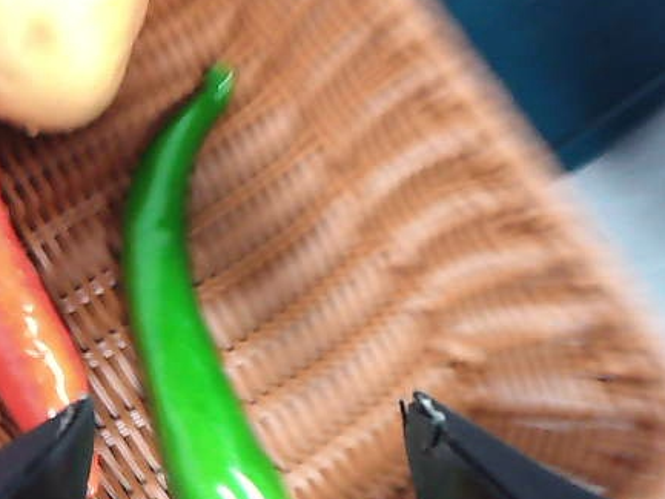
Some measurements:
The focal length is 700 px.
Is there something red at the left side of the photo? Yes, there is.
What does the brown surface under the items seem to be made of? It seems to be made of woven wicker or a similar woven material.
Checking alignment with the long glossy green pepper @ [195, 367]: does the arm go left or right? left
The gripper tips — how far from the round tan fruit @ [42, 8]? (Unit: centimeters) 12.9
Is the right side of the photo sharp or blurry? Blurry
